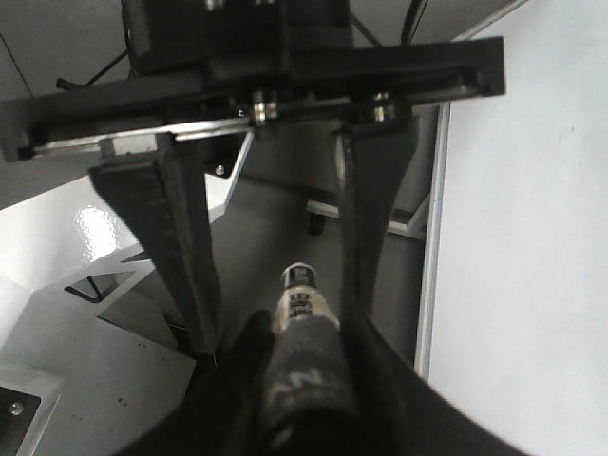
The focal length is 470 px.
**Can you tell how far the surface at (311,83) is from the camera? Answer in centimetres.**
13 centimeters

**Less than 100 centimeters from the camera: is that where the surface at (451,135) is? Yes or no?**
Yes

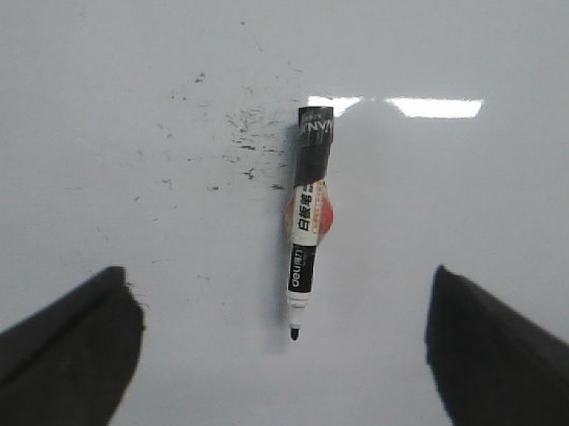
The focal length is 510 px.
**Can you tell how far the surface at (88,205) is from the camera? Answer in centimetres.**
32 centimeters

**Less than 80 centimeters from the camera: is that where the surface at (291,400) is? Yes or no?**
Yes

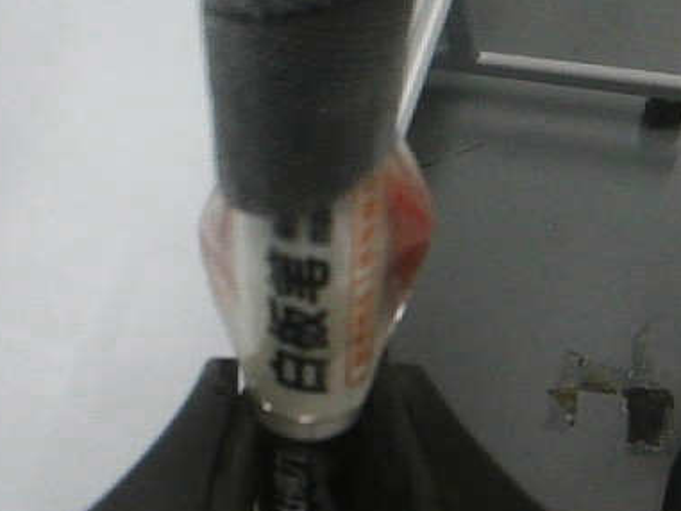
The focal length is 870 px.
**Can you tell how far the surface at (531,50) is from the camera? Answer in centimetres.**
138 centimeters

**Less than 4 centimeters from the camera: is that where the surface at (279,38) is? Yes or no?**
No

